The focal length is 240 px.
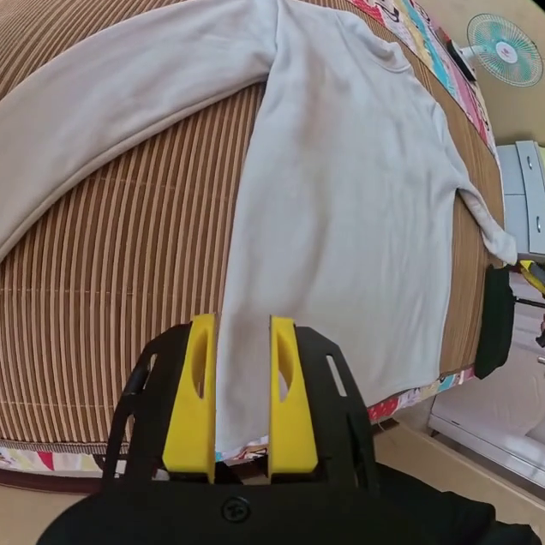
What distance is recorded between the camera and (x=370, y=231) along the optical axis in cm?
31.9

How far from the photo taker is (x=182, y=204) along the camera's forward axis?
0.205m

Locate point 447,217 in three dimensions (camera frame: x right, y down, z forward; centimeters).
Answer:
(36.7, -13.1, 43.7)

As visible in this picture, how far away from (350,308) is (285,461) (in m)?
0.265

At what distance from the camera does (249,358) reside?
0.232 metres

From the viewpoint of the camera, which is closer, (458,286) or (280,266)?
(280,266)

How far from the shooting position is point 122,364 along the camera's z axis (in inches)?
6.80

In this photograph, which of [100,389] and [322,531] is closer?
[322,531]

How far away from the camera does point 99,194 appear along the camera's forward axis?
165 mm

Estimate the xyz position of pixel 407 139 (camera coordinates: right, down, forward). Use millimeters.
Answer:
(226, -231, 348)

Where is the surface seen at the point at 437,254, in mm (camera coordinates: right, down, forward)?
(316, -47, 411)

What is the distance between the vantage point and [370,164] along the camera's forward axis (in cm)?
32.1

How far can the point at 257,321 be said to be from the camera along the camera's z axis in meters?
0.239

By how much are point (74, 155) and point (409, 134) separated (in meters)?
0.458

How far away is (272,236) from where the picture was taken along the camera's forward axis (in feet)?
0.813

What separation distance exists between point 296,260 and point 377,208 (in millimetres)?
159

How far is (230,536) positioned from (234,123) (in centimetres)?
29.2

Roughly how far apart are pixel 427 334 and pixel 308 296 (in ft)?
0.968

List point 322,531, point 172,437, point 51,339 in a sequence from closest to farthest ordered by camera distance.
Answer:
point 322,531 < point 172,437 < point 51,339

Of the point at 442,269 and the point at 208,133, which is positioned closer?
the point at 208,133

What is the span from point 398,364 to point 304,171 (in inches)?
12.98

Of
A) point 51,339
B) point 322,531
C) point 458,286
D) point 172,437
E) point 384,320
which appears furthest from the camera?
point 458,286

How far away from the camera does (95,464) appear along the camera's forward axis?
146 millimetres
